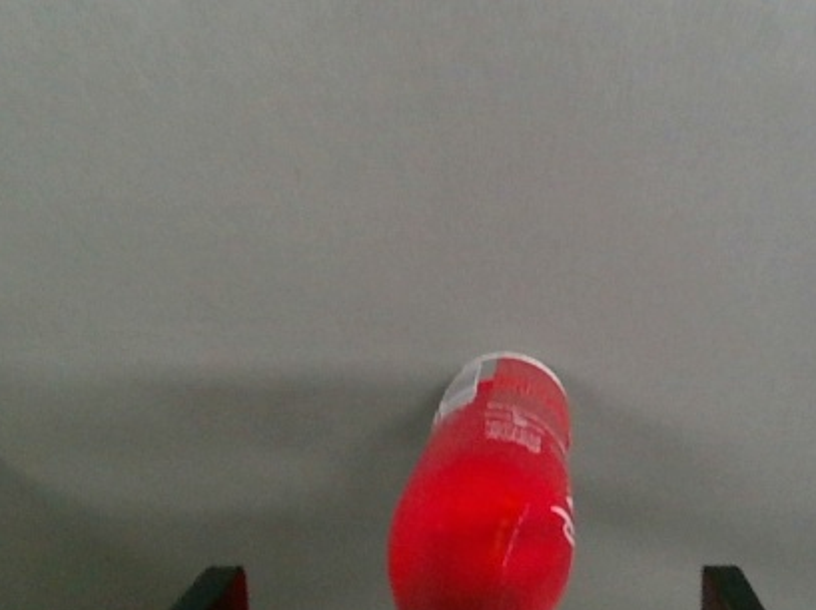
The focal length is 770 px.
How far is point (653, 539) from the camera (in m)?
0.32
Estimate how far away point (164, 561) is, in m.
0.33
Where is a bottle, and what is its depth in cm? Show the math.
Pixel: (485, 531)
Endpoints: (389, 568), (564, 584)
Apparent size = √((564 − 389)² + (584 − 568)²) = 176 px
Actual size ≈ 4.1 cm
Distance = focal length × actual size ÷ apparent size = 770 × 4.1 ÷ 176 = 17.9 cm
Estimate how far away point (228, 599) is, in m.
0.13
